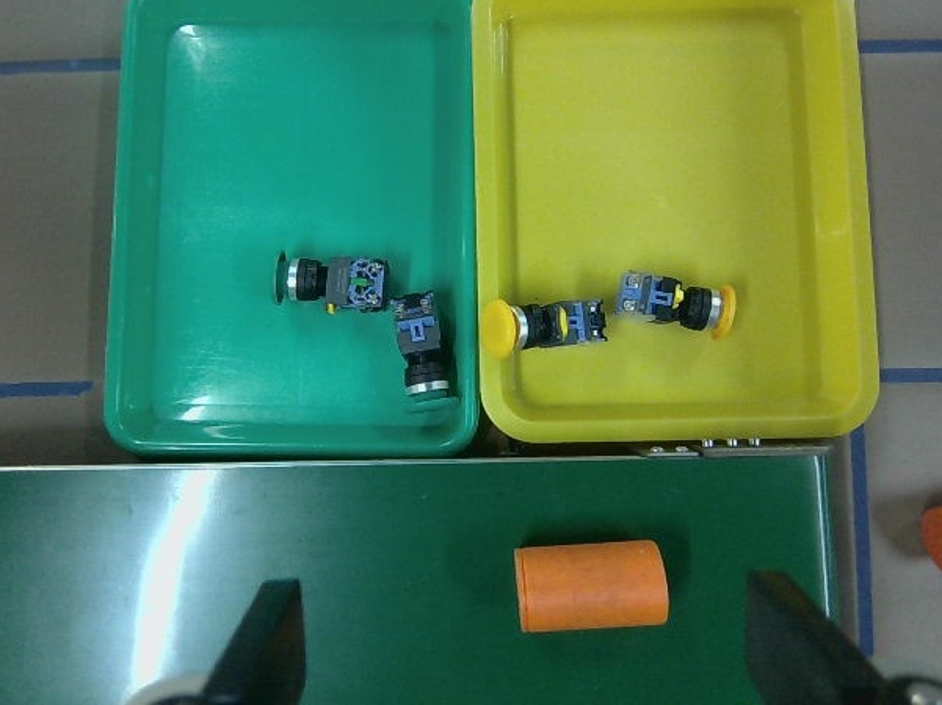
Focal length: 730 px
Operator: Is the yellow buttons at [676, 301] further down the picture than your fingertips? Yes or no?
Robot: No.
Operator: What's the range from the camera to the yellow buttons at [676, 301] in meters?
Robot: Somewhere near 0.48 m.
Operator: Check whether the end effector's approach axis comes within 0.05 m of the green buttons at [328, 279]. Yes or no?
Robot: No.
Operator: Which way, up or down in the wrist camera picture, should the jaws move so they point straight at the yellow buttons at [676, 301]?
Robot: Up, in the image.
